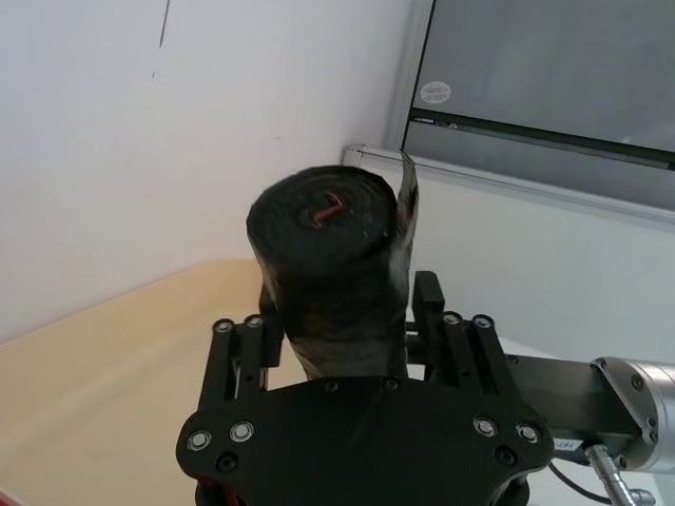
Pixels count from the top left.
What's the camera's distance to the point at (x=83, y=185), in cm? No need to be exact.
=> 34 cm
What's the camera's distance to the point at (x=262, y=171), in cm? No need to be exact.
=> 59 cm
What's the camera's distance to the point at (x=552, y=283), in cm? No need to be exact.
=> 86 cm
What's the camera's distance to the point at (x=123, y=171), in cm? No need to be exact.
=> 38 cm
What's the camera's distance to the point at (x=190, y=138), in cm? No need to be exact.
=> 44 cm
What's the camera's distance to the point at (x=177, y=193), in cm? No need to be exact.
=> 45 cm
